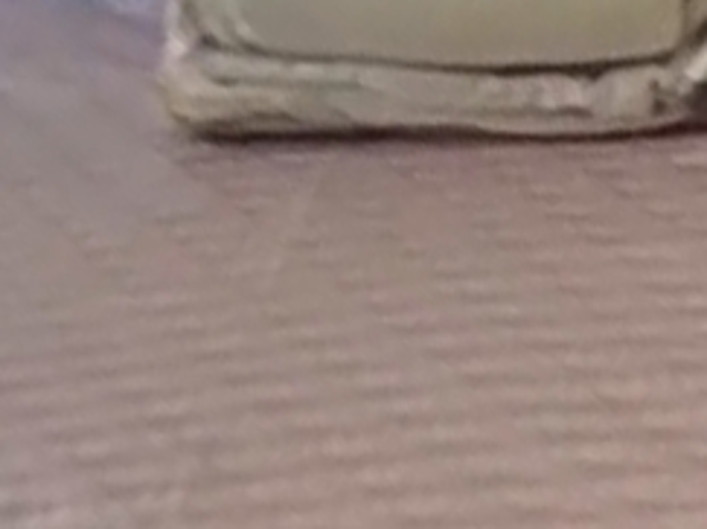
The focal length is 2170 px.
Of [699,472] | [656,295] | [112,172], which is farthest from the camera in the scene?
[112,172]

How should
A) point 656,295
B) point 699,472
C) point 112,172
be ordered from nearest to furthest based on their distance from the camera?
point 699,472 < point 656,295 < point 112,172

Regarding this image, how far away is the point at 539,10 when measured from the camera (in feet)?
4.288

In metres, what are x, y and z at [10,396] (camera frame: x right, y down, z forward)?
(-0.167, 0.065, 1.083)

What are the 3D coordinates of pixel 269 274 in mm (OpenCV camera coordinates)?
(-44, 5, 1166)

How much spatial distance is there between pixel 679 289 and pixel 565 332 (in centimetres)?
7.0

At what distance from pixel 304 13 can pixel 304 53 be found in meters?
0.025

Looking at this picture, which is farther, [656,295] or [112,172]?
[112,172]

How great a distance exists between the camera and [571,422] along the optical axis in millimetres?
1023

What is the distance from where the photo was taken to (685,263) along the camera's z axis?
1136mm

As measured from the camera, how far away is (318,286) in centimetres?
116.1

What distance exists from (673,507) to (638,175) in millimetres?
315

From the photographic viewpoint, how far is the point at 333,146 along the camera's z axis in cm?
127.9

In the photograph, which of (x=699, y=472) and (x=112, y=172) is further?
(x=112, y=172)

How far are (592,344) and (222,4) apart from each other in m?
0.340

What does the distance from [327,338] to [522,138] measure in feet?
0.725

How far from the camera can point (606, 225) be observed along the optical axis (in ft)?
3.895

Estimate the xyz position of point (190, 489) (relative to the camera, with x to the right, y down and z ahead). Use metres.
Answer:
(-0.073, 0.102, 0.991)

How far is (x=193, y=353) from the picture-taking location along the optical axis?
1.101 meters

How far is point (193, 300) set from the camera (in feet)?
3.783

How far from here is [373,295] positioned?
1150 mm

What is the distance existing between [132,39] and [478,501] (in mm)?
621
